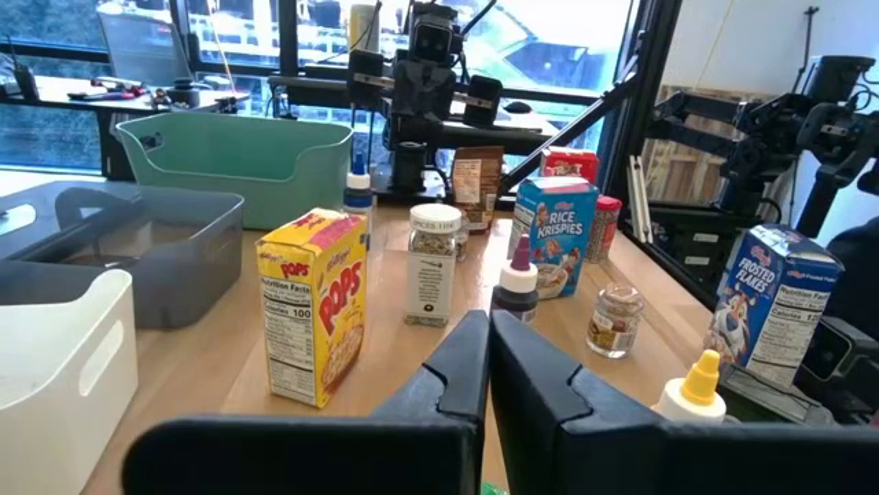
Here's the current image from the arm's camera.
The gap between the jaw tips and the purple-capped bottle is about 22 centimeters.
